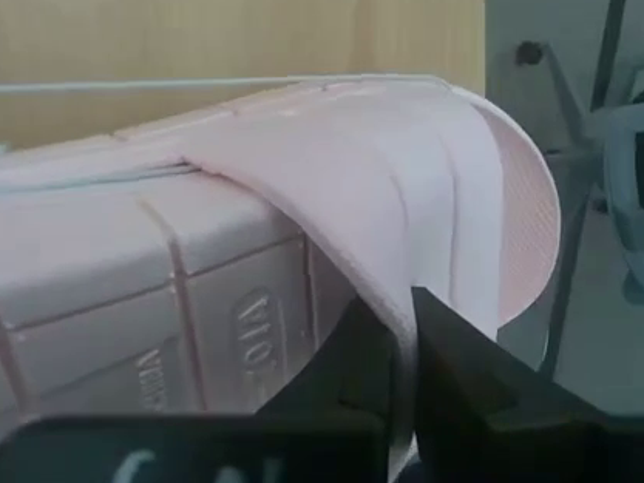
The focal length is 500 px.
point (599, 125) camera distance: 109 centimeters
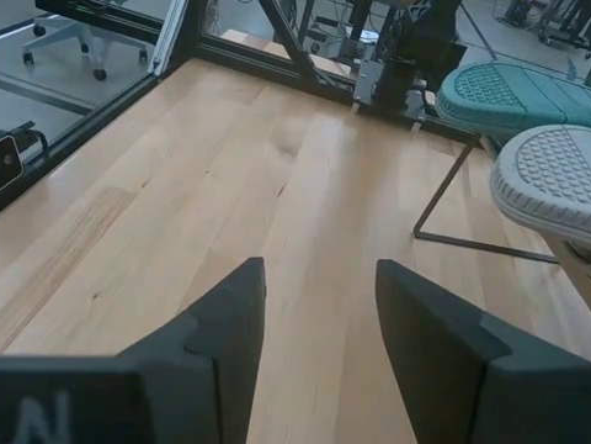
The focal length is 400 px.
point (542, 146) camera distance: 22 centimeters
